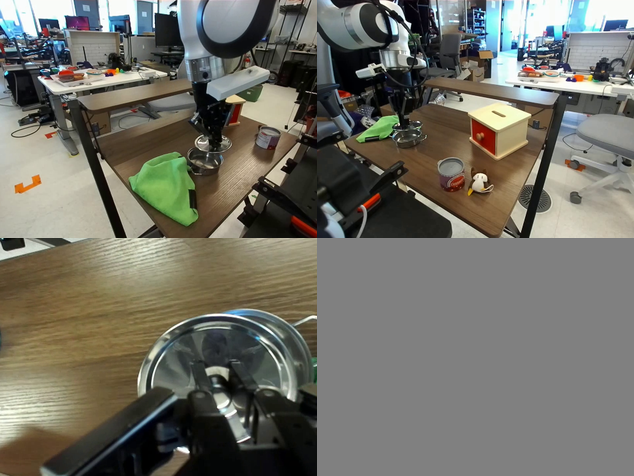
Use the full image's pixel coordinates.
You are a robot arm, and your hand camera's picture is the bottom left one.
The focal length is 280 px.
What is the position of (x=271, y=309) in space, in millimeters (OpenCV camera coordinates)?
(96, -40, 234)

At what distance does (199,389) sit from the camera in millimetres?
136

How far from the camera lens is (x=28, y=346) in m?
0.301

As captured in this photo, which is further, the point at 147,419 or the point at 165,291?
the point at 165,291

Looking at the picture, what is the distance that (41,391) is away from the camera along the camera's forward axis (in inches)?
12.08

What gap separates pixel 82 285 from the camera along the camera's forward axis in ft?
0.897

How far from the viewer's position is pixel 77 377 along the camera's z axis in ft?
0.963

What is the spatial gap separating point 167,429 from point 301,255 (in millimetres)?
190

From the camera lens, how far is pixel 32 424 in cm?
31.7

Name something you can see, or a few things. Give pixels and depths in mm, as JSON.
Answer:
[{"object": "lid", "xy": [173, 355], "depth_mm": 187}]

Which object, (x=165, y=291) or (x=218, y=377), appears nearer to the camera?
(x=218, y=377)

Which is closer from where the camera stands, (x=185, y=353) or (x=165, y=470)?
(x=165, y=470)

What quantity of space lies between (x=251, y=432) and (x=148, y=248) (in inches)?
7.22

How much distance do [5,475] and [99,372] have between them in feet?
0.546

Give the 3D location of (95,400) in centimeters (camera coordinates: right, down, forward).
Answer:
(-6.4, 4.4, 29.3)

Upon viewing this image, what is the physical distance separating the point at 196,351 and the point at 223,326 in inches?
0.93

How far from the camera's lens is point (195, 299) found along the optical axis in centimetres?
24.9

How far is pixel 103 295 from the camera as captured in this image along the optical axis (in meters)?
0.270
